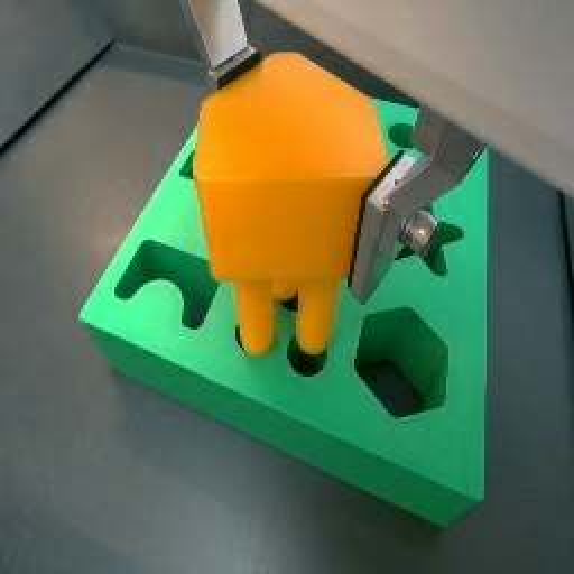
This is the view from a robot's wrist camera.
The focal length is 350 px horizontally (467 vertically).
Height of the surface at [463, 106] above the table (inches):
7.3
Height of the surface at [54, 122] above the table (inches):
0.0
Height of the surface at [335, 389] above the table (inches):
2.0
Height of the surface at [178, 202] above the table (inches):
2.0
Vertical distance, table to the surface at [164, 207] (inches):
2.0
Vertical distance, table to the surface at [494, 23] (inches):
7.8
